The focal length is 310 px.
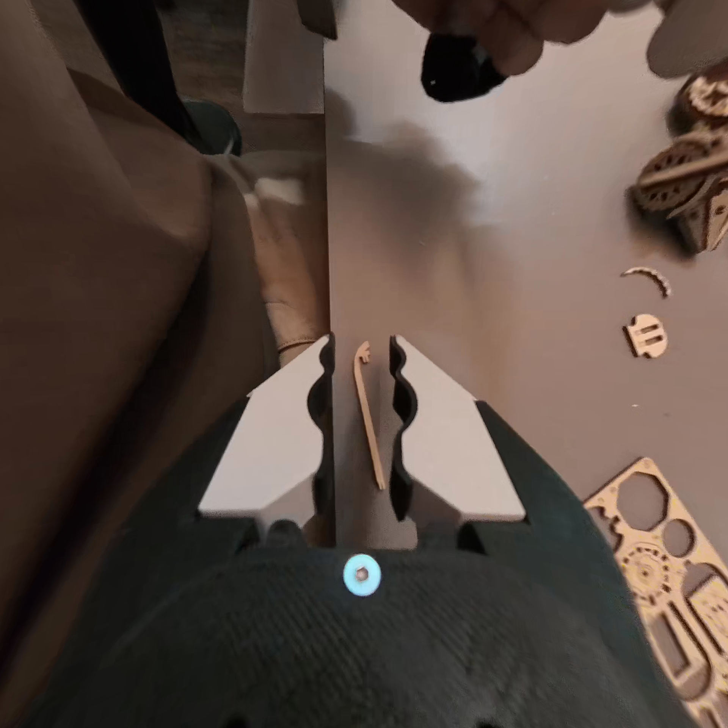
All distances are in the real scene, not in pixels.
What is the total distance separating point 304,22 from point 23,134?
0.430ft

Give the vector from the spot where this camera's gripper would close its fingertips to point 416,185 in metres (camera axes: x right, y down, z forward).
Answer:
(0.033, -0.098, 0.040)

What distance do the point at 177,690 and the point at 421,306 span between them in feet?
0.573

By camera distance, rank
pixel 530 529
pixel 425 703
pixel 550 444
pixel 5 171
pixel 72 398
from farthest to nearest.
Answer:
pixel 550 444, pixel 72 398, pixel 5 171, pixel 530 529, pixel 425 703

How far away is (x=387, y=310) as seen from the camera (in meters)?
0.183

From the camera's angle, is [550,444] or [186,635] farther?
[550,444]

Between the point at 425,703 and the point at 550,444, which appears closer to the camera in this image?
the point at 425,703

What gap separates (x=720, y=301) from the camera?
0.198 meters

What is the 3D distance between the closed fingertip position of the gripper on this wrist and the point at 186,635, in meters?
0.124

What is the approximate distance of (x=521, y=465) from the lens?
7.3 cm

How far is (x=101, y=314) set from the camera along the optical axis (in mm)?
106

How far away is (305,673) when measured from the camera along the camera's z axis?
40 millimetres

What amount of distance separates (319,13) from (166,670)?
8.63 inches

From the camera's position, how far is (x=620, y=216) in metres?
0.200

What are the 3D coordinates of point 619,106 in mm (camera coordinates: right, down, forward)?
(174, -175, 208)

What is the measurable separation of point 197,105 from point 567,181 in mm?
1072

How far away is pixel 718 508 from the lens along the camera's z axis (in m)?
0.184

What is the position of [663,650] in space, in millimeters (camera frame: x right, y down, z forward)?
(169, 162, 173)

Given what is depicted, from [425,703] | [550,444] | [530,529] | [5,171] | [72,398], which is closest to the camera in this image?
[425,703]

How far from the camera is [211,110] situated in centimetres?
85.9

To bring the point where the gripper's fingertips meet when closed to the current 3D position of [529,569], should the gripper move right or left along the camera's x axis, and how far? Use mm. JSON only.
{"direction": "right", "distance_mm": 30}

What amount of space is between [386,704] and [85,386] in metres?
0.126

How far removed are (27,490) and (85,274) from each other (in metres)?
0.072

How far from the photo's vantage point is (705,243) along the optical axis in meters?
0.188

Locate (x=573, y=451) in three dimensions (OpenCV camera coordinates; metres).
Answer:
(0.125, 0.052, 0.182)

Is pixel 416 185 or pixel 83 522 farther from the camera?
pixel 416 185

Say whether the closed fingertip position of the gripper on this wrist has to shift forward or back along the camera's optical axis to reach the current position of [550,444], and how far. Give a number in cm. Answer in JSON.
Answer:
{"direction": "forward", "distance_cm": 2.9}
